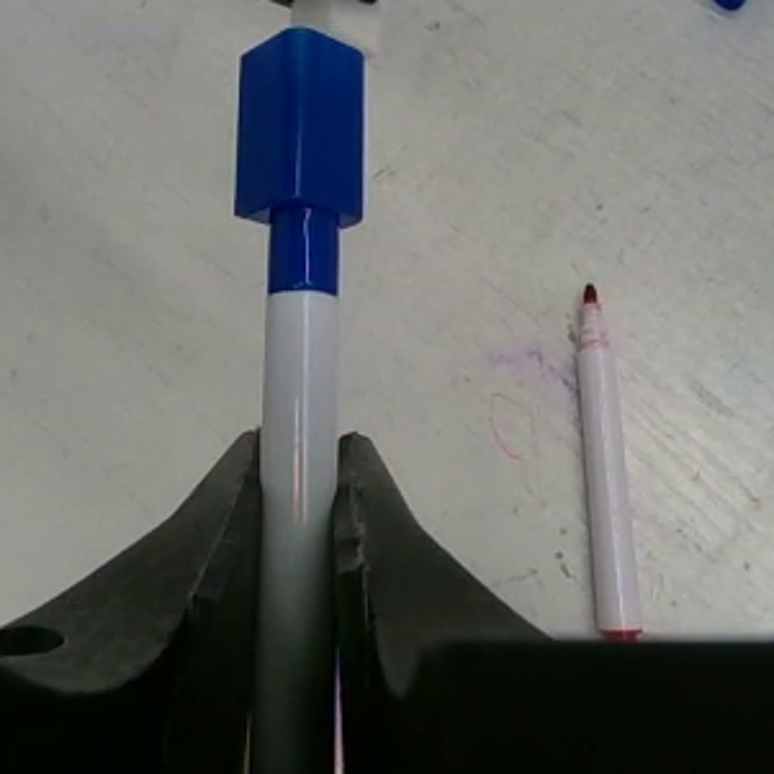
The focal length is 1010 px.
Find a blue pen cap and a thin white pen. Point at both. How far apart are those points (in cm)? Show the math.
Blue pen cap: pixel (299, 129), depth ≈ 12.1 cm
Thin white pen: pixel (299, 361), depth ≈ 11.9 cm
Difference across the image ≈ 2.8 cm
Depth difference = 12.1 - 11.9 = 0.2 cm
Straight-line distance = √(difference across the image² + depth difference²) = √(2.8² + 0.2²) = 2.8 cm
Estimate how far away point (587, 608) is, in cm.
24.2
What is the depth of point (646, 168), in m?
0.260
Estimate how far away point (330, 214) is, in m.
0.124
